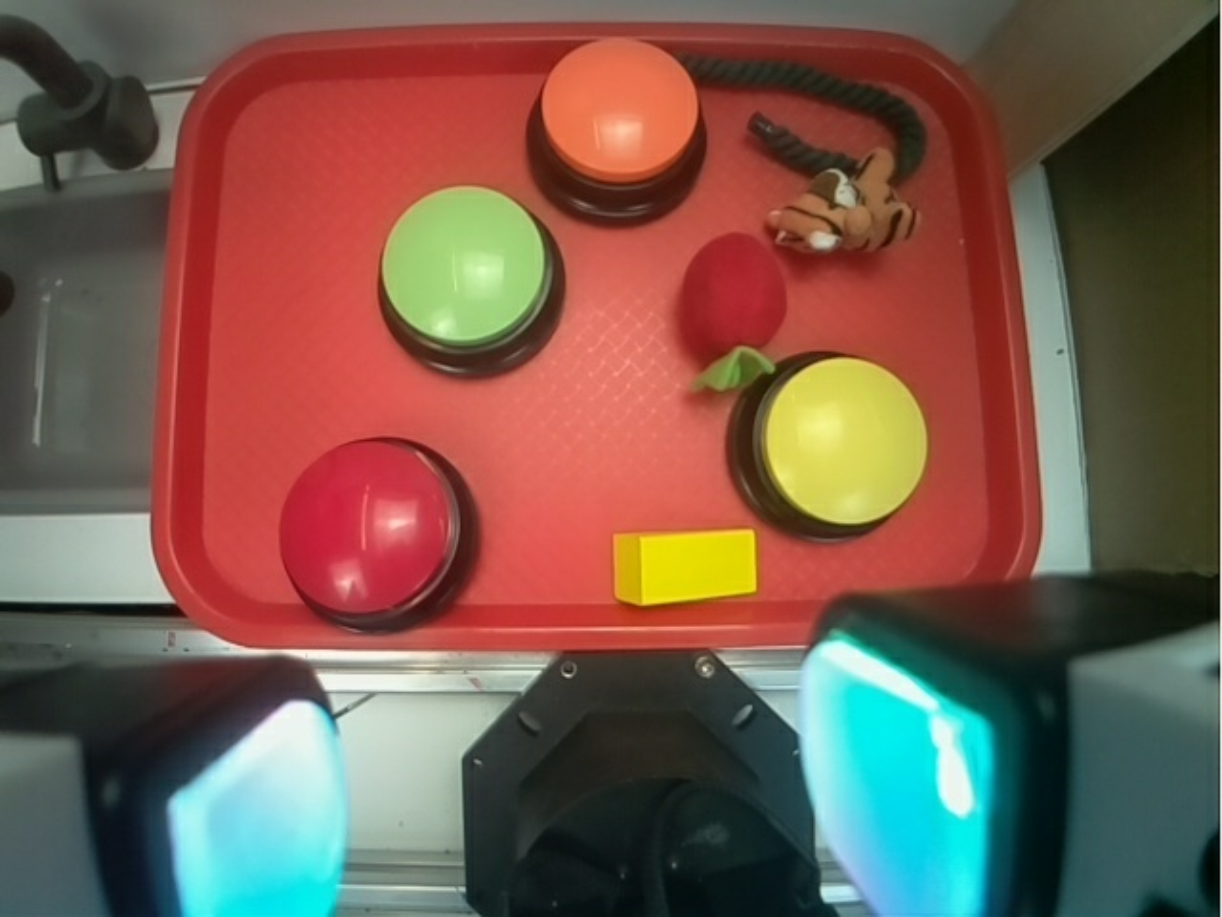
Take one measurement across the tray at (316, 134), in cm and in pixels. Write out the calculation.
Real span ~ 40.5 cm
Edges: (163, 337), (1024, 337)
Span in pixels = 1024 - 163 = 861 px
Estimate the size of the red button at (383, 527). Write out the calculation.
Real span ~ 7.2 cm
Edges: (281, 527), (455, 527)
Span in pixels = 455 - 281 = 174 px
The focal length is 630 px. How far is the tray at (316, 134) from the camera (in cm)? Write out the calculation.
Distance from the camera = focal length * real span / span in pixels = 630 * 40.5 / 861 = 29.6 cm
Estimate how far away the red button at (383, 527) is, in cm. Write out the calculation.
Distance from the camera = focal length * real span / span in pixels = 630 * 7.2 / 174 = 26.1 cm
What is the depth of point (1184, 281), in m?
0.247
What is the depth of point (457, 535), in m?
0.255
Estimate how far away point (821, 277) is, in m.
0.303
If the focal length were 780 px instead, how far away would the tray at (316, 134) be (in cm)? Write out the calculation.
Distance from the camera = focal length * real span / span in pixels = 780 * 40.5 / 861 = 36.7 cm
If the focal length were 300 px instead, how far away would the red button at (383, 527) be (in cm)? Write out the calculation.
Distance from the camera = focal length * real span / span in pixels = 300 * 7.2 / 174 = 12.4 cm
